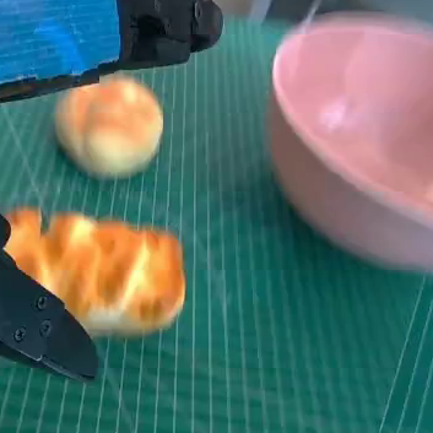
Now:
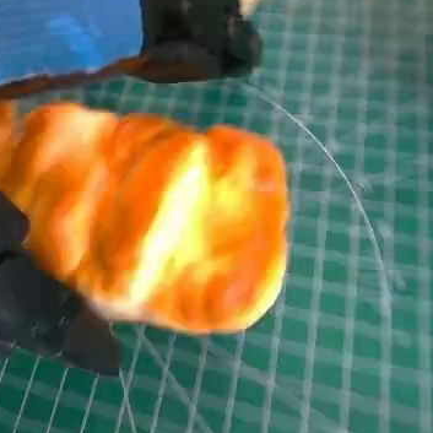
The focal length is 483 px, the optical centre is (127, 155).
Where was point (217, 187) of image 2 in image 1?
[154, 255]
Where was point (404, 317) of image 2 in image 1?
[232, 314]
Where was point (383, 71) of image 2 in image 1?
[216, 198]
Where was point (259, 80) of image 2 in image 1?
[157, 201]
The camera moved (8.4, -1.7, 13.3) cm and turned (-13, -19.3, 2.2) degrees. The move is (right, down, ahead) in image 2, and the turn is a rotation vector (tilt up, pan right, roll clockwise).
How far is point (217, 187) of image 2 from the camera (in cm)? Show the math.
In image 1: (154, 255)
Lens distortion: small
Corrected for the turn = (154, 255) rotated by (13, 19.3, -2.2) degrees = (327, 142)
Parallax in x = 327 - 217 = 110 px
Pixels from centre = 327 - 127 = 200 px
Depth = (focal length · move right - pixels from centre · move ahead) / parallax = (483 · 8.4 - 200 · 13.3) / 110 = (4057.2 - 2660) / 110 = 1397.2 / 110 = 12.7 cm
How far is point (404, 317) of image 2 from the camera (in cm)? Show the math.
In image 1: (232, 314)
Lens distortion: small
Corrected for the turn = (232, 314) rotated by (13, 19.3, -2.2) degrees = (418, 204)
Parallax in y = 204 - 317 = -113 px
Pixels from centre = 204 - 155 = 49 px
Depth = (focal length · move down - pixels from centre · move ahead) / parallax = (483 · (-1.7) - 49 · 13.3) / (-113) = (-821.1 - 651.7) / (-113) = -1472.8 / (-113) = 13.0 cm
